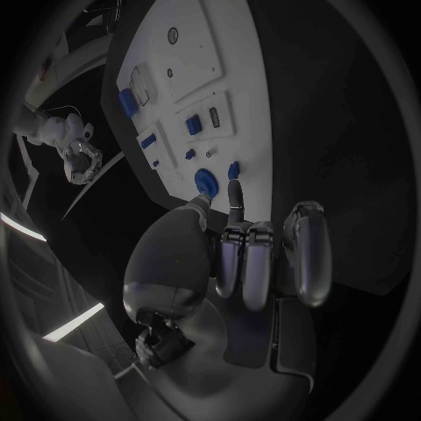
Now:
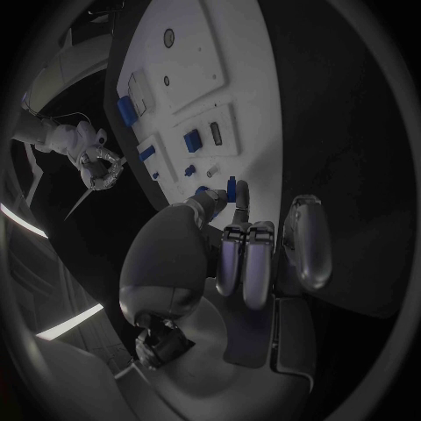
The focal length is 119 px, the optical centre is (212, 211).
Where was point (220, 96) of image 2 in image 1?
[218, 86]
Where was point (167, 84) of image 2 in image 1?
[170, 76]
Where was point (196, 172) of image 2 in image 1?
[196, 155]
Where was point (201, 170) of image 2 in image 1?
[200, 153]
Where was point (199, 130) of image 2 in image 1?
[199, 115]
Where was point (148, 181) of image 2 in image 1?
[147, 171]
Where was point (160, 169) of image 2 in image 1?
[161, 157]
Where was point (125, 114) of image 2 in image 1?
[127, 105]
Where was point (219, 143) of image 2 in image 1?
[217, 125]
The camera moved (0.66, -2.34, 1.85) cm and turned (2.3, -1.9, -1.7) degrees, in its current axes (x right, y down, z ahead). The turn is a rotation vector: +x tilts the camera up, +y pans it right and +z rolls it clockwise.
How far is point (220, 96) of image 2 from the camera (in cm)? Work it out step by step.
Same point in image 1: (218, 86)
Lens distortion: small
Without the rotation = (218, 86) rotated by (-2.3, 1.9, 1.7) degrees = (225, 96)
Disparity in x = 225 - 220 = 5 px, too small to triangulate
Depth by eye ≈ 10.6 cm
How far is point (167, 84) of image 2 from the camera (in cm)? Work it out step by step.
Same point in image 1: (170, 76)
Lens distortion: too large to triangulate
Depth by eye ≈ 12.1 cm
